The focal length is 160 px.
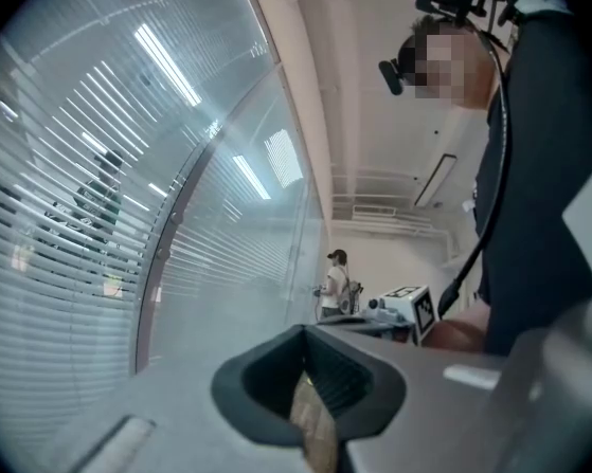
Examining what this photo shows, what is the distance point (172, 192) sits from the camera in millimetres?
338

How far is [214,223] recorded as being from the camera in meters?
0.485

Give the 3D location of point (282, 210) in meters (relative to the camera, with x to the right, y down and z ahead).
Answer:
(-0.089, -0.173, 1.029)

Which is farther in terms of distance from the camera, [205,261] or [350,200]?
[350,200]

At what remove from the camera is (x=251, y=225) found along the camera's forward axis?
0.696 m

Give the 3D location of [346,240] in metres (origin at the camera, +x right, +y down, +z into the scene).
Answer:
(1.253, 0.098, 3.841)

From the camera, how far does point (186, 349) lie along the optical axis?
35.0 centimetres

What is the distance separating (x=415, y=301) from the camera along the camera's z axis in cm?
18.7

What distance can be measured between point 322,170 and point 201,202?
84.46 inches

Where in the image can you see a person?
[334, 286]

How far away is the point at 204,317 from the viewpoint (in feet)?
1.427

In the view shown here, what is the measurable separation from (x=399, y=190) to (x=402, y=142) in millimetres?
1231

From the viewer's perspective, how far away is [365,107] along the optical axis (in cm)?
192.6

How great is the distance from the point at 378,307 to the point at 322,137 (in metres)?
2.522

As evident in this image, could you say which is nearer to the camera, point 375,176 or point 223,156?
point 223,156

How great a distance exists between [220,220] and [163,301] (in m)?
0.304

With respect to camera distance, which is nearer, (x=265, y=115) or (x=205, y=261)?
(x=205, y=261)

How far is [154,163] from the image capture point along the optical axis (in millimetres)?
285
